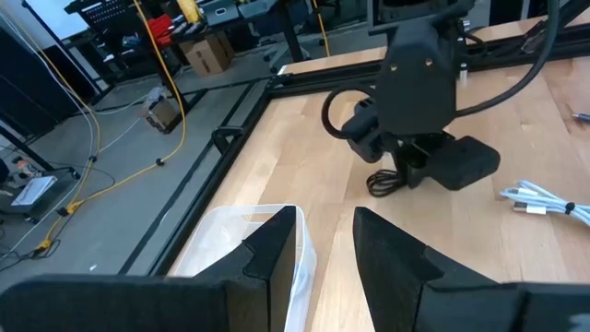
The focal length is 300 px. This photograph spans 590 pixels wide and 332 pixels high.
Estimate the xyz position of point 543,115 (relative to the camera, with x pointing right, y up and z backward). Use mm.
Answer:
(364, 80, -437)

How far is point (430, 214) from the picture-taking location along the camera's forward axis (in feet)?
1.260

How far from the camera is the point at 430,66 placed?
222mm

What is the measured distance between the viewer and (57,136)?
4.754m

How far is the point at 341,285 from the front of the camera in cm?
35.7

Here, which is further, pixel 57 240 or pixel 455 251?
pixel 57 240

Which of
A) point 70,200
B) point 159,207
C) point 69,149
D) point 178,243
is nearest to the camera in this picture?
point 178,243

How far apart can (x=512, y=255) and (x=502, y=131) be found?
21.0 cm

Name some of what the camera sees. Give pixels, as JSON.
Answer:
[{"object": "clear plastic bag", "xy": [249, 230]}, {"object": "cable", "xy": [386, 182]}]

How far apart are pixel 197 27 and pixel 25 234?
100.86 inches

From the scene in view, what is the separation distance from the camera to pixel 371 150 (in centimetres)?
33.9

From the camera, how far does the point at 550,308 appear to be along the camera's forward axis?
0.115 ft

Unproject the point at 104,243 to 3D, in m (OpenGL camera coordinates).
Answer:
(-1.498, -0.579, -2.299)

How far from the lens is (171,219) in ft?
7.394

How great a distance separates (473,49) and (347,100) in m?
0.265

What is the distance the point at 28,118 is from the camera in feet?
14.058

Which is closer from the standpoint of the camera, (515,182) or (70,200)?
(515,182)

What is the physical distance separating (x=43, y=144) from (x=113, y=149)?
2087mm
